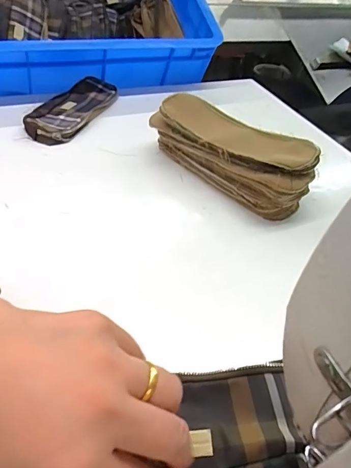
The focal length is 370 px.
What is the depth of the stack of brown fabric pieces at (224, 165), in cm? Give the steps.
Opposite edges: (149, 125), (308, 188)
Physical size ~ 20.9 cm
Size in the image = sqrt((308 - 149)**2 + (188 - 125)**2) = 171 px
Distance from the camera = focal length * physical size / size in the image = 370 * 20.9 / 171 = 45.2 cm
